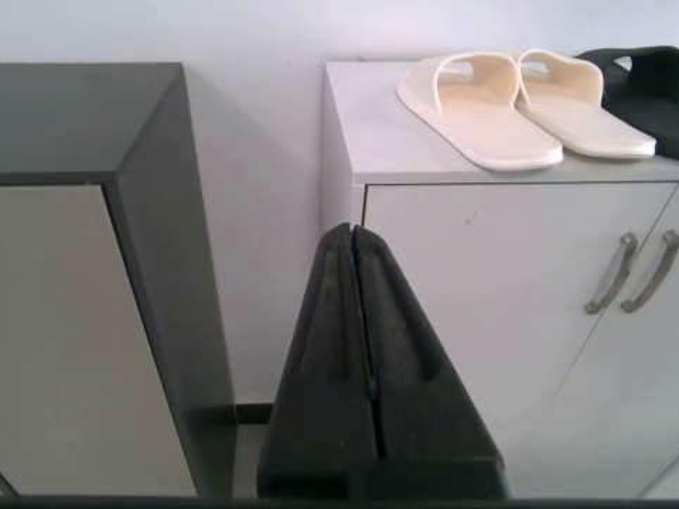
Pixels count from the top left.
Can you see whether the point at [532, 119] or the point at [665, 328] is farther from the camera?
point at [665, 328]
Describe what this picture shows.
A black two-fingered gripper points toward a white wall between a dark grey cabinet with a light front on the left and a white cabinet on the right, which has cream and black slippers on top.
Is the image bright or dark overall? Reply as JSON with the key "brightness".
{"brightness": "bright"}
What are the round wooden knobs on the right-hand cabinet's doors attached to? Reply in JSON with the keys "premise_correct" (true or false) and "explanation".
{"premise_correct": false, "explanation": "The doors don't have round wooden knobs; they have curved grey handles."}
